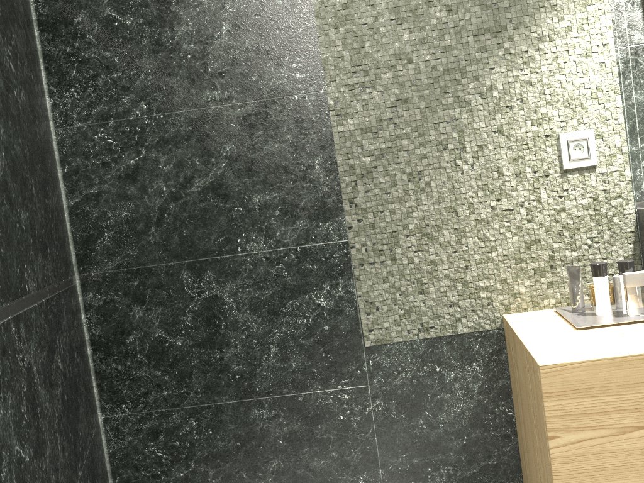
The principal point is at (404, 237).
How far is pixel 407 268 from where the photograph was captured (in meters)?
2.02

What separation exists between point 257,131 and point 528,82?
100 centimetres

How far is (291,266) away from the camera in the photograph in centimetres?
204

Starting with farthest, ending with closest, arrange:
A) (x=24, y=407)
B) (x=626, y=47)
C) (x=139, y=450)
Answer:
(x=139, y=450) → (x=626, y=47) → (x=24, y=407)

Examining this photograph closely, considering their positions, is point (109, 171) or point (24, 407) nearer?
point (24, 407)

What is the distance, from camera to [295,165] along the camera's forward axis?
2018mm

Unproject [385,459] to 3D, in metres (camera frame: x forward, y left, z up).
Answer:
(2.07, 0.07, -0.84)

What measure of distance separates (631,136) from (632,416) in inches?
40.6

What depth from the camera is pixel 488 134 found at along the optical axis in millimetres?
1984

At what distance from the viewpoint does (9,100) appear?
1.42m

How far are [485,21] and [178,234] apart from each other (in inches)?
53.9

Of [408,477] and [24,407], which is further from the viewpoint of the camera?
[408,477]

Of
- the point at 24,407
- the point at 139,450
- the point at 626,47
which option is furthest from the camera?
the point at 139,450

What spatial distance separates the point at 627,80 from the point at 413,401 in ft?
4.60

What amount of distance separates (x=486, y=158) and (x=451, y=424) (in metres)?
0.99

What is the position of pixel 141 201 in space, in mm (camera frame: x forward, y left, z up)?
(2046, 980, 133)

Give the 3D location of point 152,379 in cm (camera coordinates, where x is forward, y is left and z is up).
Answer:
(208, 96, -54)

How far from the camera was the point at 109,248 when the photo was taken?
2061 millimetres

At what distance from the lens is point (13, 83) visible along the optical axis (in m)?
1.51

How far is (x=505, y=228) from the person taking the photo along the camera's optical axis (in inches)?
78.9

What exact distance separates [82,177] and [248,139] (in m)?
0.64

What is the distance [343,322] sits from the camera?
6.71 feet
